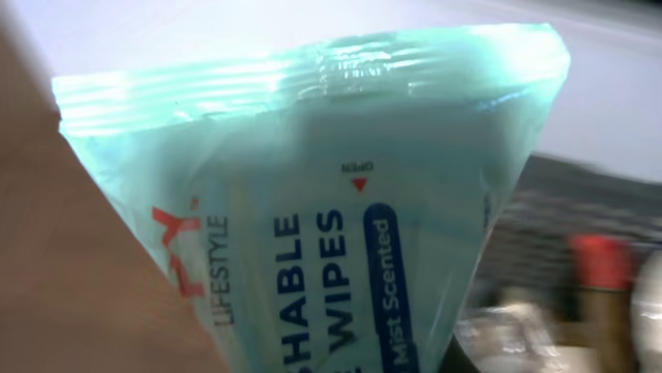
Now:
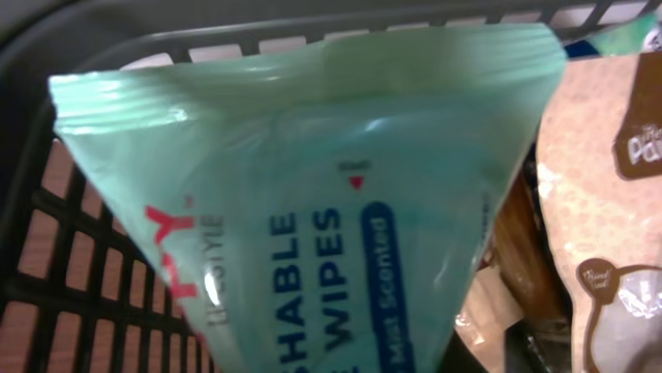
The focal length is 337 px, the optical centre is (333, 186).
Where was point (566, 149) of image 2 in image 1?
out of view
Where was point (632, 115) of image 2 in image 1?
out of view
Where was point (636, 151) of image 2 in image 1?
out of view
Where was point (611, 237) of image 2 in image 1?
out of view
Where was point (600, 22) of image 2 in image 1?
out of view
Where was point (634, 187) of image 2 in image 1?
out of view
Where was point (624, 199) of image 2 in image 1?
out of view
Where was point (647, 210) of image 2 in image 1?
out of view
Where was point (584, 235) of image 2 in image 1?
out of view
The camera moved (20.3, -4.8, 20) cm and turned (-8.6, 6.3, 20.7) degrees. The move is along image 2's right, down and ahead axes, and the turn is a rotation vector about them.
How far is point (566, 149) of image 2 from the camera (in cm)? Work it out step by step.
In image 1: out of view, so can't triangulate
Estimated depth: about 17.4 cm
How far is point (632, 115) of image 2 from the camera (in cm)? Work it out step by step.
In image 1: out of view, so can't triangulate
Estimated depth: about 17.0 cm
